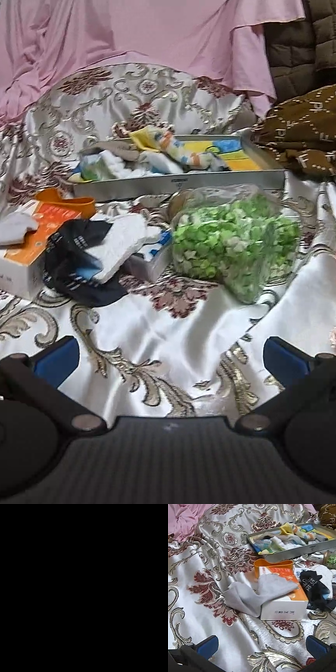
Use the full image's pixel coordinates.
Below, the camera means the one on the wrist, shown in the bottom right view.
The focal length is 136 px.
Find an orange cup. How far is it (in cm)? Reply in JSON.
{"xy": [276, 565], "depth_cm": 32.7}
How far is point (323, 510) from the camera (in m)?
0.511
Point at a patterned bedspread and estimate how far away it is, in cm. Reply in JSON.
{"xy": [188, 588], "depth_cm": 25.1}
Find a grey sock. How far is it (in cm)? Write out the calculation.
Location: (260, 589)
Edge pixels: (226, 604), (297, 586)
Apparent size = sqrt((297 - 226)^2 + (604 - 586)^2) = 73 px
Physical size ≈ 11.8 cm
Depth = focal length * physical size / apparent size = 136 * 11.8 / 73 = 22.0 cm
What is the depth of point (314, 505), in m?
0.682
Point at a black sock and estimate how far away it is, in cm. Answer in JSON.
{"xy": [315, 591], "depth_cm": 22.9}
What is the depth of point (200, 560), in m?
0.317
